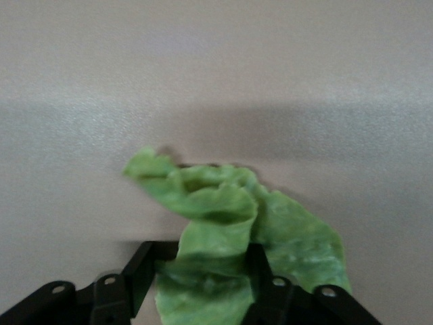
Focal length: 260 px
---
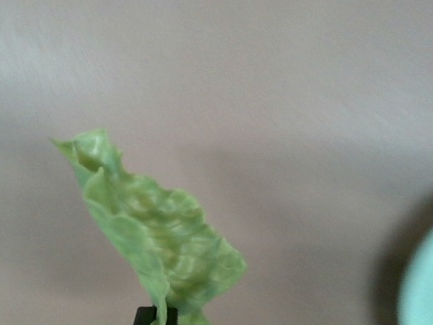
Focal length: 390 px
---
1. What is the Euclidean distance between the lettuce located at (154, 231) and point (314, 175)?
about 0.185 m
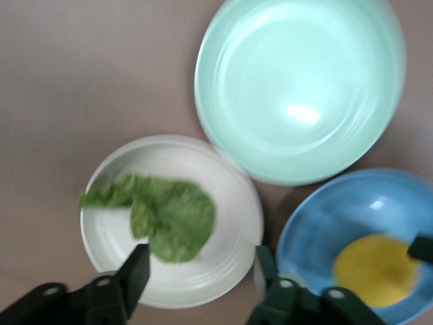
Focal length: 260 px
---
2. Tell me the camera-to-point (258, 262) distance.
about 0.140 m
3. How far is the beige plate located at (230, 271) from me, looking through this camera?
about 0.302 m
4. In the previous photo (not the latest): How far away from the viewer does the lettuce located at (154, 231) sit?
about 0.135 m
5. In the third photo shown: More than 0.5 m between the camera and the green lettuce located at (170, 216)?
no
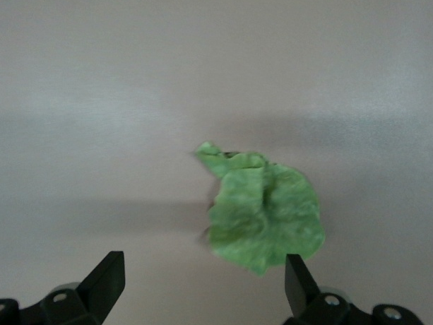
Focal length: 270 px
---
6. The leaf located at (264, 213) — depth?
about 0.251 m
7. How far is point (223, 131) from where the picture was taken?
about 0.250 m
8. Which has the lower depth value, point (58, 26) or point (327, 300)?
point (327, 300)
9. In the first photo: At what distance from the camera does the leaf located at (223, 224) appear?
about 0.134 m
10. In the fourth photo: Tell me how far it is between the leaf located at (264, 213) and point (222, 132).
about 0.084 m
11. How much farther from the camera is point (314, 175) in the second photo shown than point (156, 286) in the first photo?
0.149 m
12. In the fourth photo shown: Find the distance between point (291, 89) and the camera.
about 0.246 m
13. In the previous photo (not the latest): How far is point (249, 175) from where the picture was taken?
about 0.285 m
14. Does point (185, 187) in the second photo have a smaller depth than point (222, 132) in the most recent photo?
no
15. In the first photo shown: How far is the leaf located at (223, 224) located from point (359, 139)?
about 0.086 m
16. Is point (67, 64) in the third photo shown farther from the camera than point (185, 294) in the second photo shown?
yes
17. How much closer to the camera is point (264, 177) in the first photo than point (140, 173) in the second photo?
0.144 m
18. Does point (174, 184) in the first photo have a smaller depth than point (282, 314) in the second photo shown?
yes
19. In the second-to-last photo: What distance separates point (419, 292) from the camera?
about 0.281 m
